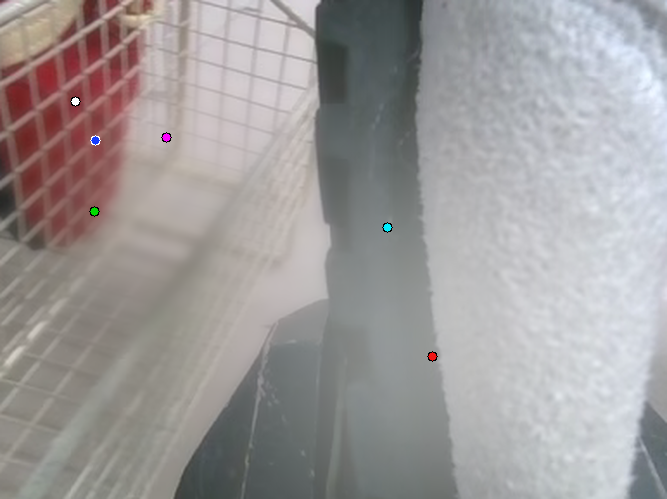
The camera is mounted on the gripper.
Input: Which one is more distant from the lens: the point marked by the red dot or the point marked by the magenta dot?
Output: The point marked by the magenta dot is deeper.
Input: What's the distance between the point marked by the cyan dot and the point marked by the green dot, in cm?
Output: It comes to 24.6 centimeters.
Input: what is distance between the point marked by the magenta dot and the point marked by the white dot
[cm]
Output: Around 9.7 centimeters, point to point.
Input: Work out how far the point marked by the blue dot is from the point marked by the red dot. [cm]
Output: Around 22.7 centimeters.
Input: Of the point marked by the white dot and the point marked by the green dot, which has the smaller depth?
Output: The point marked by the white dot is in front.
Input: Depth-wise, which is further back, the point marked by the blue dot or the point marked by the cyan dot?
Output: Probably the point marked by the blue dot.
